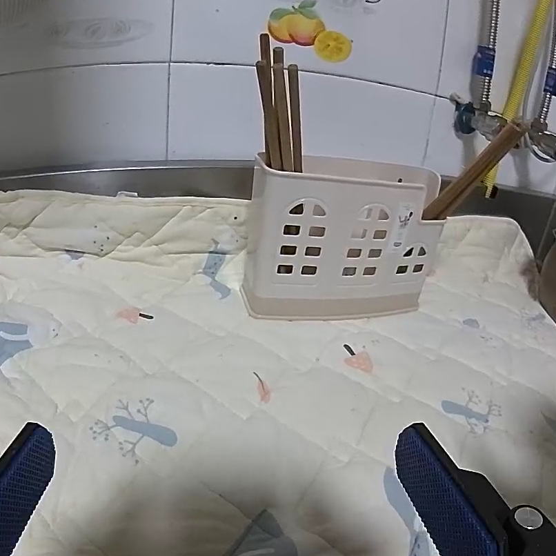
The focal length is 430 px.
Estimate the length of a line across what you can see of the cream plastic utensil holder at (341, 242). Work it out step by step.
Physical size ≈ 15.6 cm
Edges: (336, 319), (351, 159)
Size in pixels = √((351 - 336)² + (319 - 159)²) = 161 px
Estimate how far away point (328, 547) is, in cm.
21.3
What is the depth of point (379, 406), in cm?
30.9
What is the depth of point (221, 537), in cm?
21.7
